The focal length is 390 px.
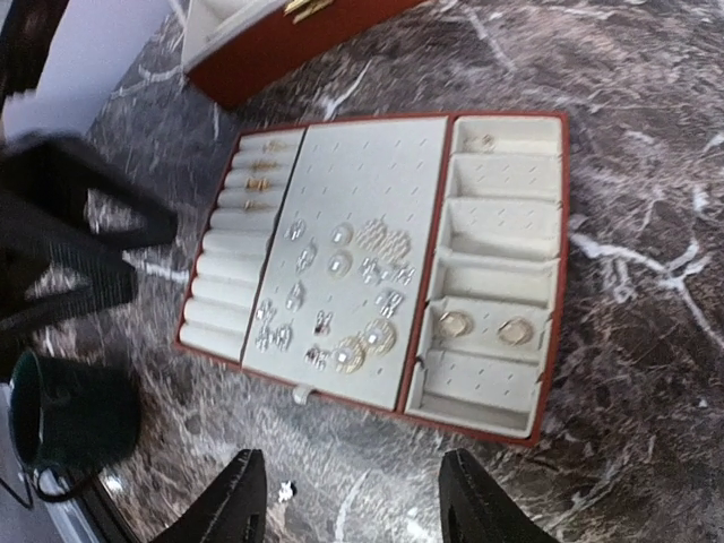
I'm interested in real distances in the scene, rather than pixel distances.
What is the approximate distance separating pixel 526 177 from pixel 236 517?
17.9 cm

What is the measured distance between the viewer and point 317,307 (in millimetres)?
188

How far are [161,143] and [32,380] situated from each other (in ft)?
0.847

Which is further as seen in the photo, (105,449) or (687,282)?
(105,449)

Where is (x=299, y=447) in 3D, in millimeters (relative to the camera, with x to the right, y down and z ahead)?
(-29, 95, 196)

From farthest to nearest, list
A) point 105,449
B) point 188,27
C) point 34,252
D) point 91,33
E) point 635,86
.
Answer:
point 91,33, point 188,27, point 105,449, point 635,86, point 34,252

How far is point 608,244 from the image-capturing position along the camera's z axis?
157 mm

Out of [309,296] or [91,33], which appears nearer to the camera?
[309,296]

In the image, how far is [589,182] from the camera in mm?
168

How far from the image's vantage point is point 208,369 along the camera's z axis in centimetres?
23.8

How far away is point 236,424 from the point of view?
217 mm

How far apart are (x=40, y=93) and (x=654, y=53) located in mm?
747

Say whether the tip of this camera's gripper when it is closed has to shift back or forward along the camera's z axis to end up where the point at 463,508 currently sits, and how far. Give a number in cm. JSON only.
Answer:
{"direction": "back", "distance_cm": 1.7}

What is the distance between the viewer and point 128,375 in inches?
10.82

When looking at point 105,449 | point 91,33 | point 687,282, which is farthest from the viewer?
point 91,33

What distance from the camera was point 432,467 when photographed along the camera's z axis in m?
0.164

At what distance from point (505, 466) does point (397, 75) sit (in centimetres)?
24.3

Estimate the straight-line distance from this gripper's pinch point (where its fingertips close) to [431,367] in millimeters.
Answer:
85

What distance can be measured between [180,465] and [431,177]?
242mm

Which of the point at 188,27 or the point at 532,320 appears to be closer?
the point at 532,320

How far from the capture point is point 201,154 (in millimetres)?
310

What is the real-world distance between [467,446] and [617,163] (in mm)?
161

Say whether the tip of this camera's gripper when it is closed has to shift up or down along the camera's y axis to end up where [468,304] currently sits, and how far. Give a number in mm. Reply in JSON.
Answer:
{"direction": "up", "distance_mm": 38}

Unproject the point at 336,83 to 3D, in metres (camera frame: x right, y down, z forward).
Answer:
(-0.011, -0.140, 0.264)

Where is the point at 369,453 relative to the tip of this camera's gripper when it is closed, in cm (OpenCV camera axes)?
(0.8, 3.8, 8.6)

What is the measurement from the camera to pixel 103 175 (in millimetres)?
145

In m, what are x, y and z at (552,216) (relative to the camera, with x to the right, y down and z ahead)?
(0.090, -0.025, 0.157)
